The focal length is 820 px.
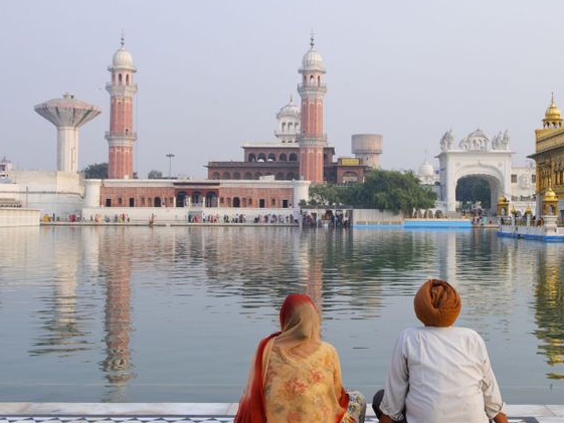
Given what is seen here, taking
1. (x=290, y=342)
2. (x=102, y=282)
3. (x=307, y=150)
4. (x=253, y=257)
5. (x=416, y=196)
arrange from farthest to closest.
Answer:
1. (x=307, y=150)
2. (x=416, y=196)
3. (x=253, y=257)
4. (x=102, y=282)
5. (x=290, y=342)

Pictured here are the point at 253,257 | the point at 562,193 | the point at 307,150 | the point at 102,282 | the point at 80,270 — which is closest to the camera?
the point at 102,282

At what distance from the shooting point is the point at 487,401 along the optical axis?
14.2 feet

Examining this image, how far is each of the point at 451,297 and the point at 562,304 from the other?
7.60m

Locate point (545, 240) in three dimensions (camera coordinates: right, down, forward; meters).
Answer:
(11.08, 1.22, 33.89)

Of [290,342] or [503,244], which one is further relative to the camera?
[503,244]

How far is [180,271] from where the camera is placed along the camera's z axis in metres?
17.3

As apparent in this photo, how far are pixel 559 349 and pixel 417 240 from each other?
87.0ft

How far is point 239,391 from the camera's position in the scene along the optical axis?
6282 mm

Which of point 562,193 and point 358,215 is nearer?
point 562,193

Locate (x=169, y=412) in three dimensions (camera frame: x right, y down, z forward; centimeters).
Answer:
(-70, 126, 519)

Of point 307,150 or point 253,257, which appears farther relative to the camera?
point 307,150

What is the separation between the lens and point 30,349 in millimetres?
8154

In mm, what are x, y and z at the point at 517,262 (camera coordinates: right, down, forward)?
(5858, 1273, 20097)

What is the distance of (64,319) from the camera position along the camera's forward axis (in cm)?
1017

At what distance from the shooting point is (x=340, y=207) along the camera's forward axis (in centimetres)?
6431

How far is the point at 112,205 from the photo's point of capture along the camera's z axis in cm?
7345

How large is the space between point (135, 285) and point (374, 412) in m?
9.85

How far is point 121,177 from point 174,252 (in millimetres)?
52530

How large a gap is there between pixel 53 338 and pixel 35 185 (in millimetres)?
69266

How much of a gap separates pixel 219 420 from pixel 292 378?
1022 millimetres

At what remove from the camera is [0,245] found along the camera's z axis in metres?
28.5

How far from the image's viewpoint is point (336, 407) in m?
4.30
